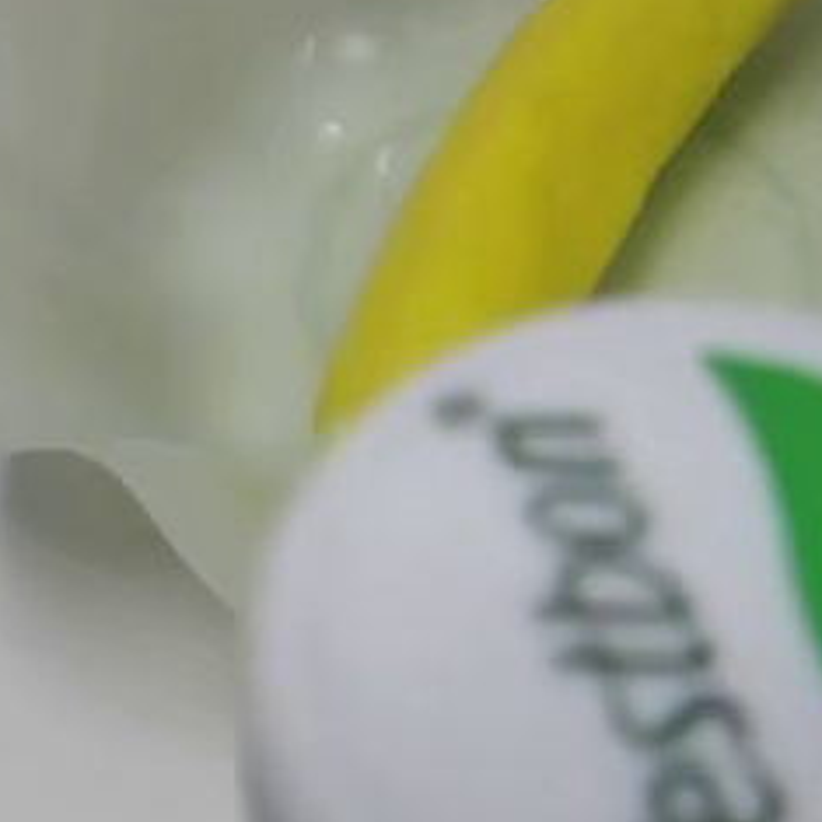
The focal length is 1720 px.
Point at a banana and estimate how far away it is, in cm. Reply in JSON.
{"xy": [519, 215], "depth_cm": 25.3}
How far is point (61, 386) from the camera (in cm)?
24.2
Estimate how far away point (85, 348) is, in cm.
25.6
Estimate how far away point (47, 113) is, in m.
0.279
